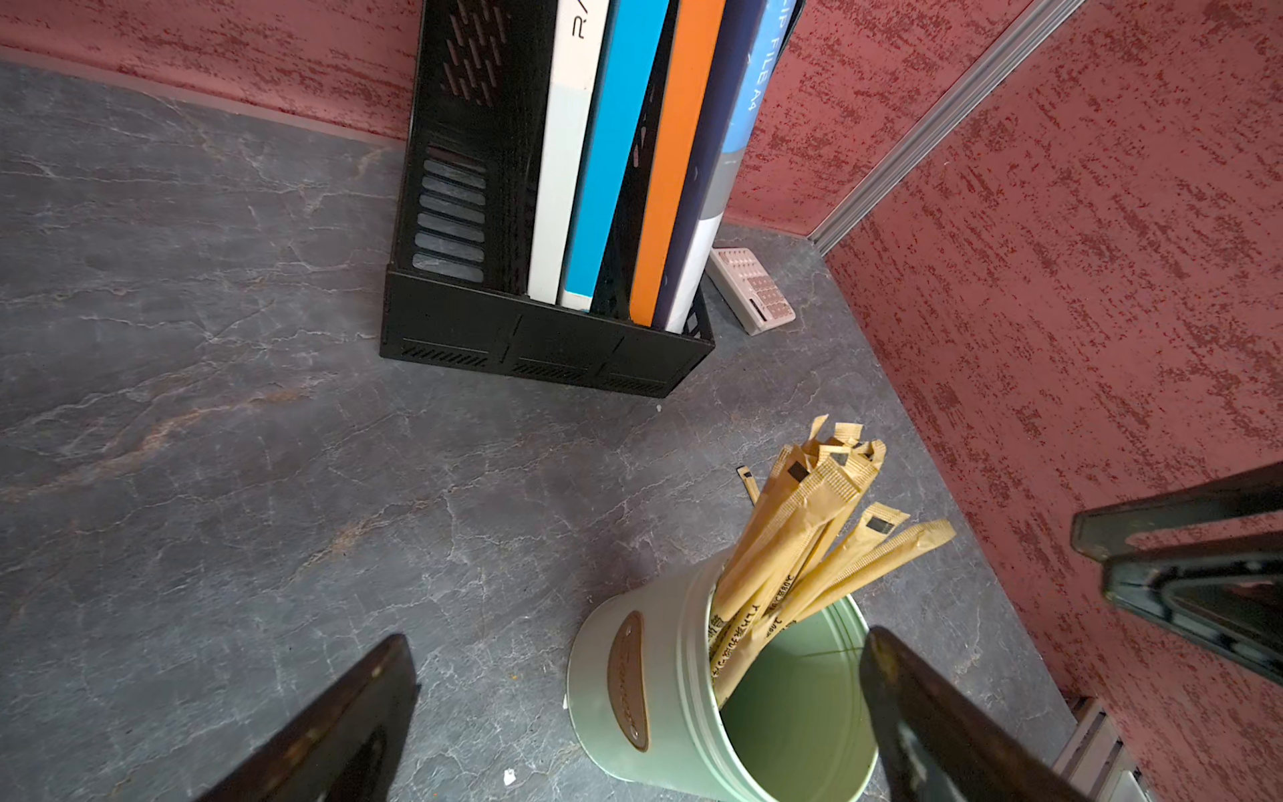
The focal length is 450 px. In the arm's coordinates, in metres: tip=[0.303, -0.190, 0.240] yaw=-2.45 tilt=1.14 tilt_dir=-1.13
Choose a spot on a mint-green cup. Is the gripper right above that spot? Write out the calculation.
Mint-green cup: at (786, 744)
Going straight down, the gripper lands at: (451, 701)
Gap right in the picture ≈ 0.150 m
Gap up in the picture ≈ -0.019 m
Picture right, in the arm's axes = (cos(yaw), sin(yaw)) = (cos(-2.45), sin(-2.45)) = (-0.770, -0.638)
Picture up, in the arm's axes = (-sin(yaw), cos(yaw)) = (0.638, -0.770)
Move = gap right * picture right + gap up * picture up = 0.150 * (-0.770, -0.638) + (-0.019) * (0.638, -0.770) = (-0.128, -0.081) m
Goal = tip + move = (0.303, -0.190) + (-0.128, -0.081) = (0.175, -0.271) m
Length of the move = sqrt((-0.128)^2 + (-0.081)^2) = 0.151 m
Lined up (within 0.02 m)? 0.151 >= 0.02, so no
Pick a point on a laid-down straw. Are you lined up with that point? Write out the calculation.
Laid-down straw: at (795, 566)
Going straight down, the gripper lands at: (451, 701)
Gap right in the picture ≈ 0.094 m
Gap up in the picture ≈ 0.039 m
Picture right, in the arm's axes = (cos(yaw), sin(yaw)) = (cos(-2.45), sin(-2.45)) = (-0.770, -0.638)
Picture up, in the arm's axes = (-sin(yaw), cos(yaw)) = (0.638, -0.770)
Move = gap right * picture right + gap up * picture up = 0.094 * (-0.770, -0.638) + 0.039 * (0.638, -0.770) = (-0.047, -0.090) m
Goal = tip + move = (0.303, -0.190) + (-0.047, -0.090) = (0.256, -0.280) m
Length of the move = sqrt((-0.047)^2 + (-0.090)^2) = 0.102 m
Lined up (within 0.02 m)? 0.102 >= 0.02, so no
